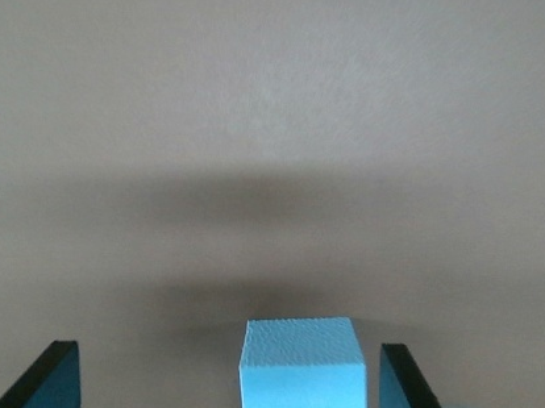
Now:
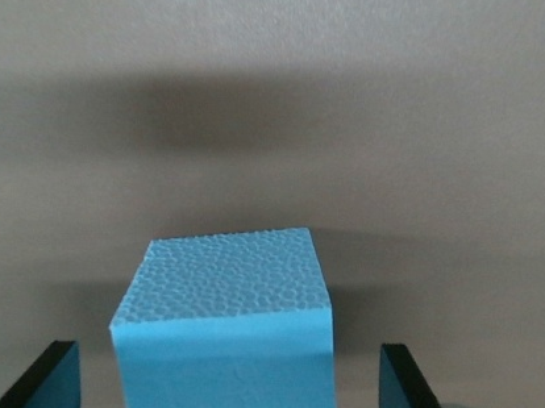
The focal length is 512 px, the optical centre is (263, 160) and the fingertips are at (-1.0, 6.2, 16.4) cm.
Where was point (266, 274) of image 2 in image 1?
[324, 344]
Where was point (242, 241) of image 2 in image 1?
[307, 324]
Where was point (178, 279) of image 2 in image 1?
[271, 344]
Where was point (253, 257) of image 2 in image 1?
[315, 334]
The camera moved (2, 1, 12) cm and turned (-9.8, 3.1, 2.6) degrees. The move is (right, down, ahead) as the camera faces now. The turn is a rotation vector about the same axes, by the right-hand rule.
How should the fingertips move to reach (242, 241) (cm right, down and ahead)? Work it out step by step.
In image 1: (307, 324)
Lens distortion: small
Without the rotation = (307, 324) rotated by (9.8, -3.1, -2.6) degrees = (283, 230)
Disparity in x = 283 - 242 = 41 px
Pixels from centre = 283 - 263 = 20 px
Depth = (focal length * move right - pixels from centre * move ahead) / disparity = (512 * 2 - 20 * 12) / 41 = (1024 - 240) / 41 = 784 / 41 = 19.1 cm
Right of the camera = (x - centre x) * depth / focal length = (242 - 263) * 19.1 / 512 = -0.8 cm
Down from the camera = (y - centre y) * depth / focal length = (241 - 160) * 19.1 / 512 = 3.0 cm
Offset = (right, down, depth) - fingertips = (-0.8, 3.0, 19.1) - (-1.0, 6.2, 16.4) = (0.2, -3.2, 2.7) cm
Would closing now pinch that exact spot? no
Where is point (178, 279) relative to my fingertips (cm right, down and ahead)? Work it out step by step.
In image 1: (271, 344)
Lens distortion: small
Without the rotation = (271, 344) rotated by (9.8, -3.1, -2.6) degrees = (250, 250)
Disparity in x = 250 - 178 = 72 px
Pixels from centre = 250 - 263 = -13 px
Depth = (focal length * move right - pixels from centre * move ahead) / disparity = (512 * 2 - (-13) * 12) / 72 = (1024 - (-156)) / 72 = 1180 / 72 = 16.4 cm
Right of the camera = (x - centre x) * depth / focal length = (178 - 263) * 16.4 / 512 = -2.7 cm
Down from the camera = (y - centre y) * depth / focal length = (279 - 160) * 16.4 / 512 = 3.8 cm
Offset = (right, down, depth) - fingertips = (-2.7, 3.8, 16.4) - (-1.0, 6.2, 16.4) = (-1.7, -2.4, 0.0) cm
Would closing now pinch that exact spot? no
